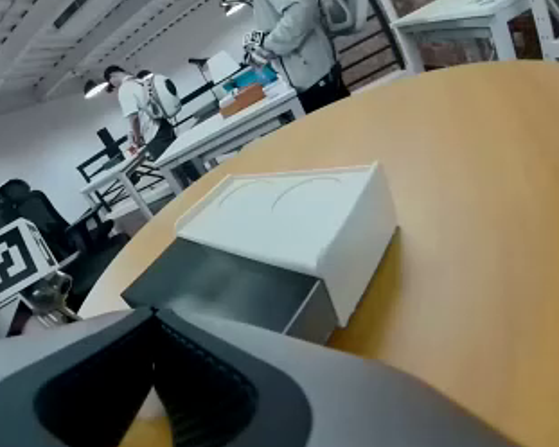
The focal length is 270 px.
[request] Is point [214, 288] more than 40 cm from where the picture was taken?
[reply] No
